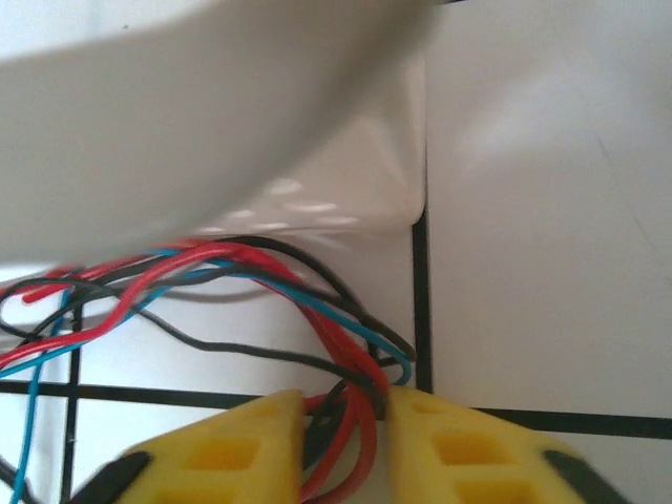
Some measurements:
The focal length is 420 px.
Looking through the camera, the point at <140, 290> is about 4 in away.
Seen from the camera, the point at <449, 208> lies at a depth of 4 in.
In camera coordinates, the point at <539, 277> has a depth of 3 in.
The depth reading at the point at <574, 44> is 4 in.
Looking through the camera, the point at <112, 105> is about 5 in away.
